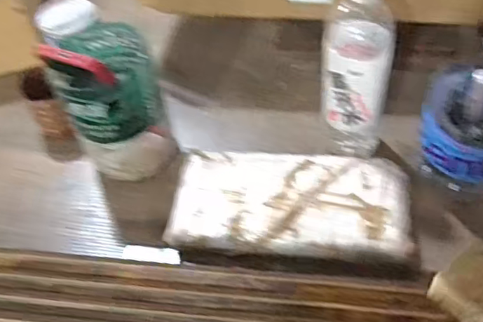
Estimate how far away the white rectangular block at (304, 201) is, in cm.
53.7
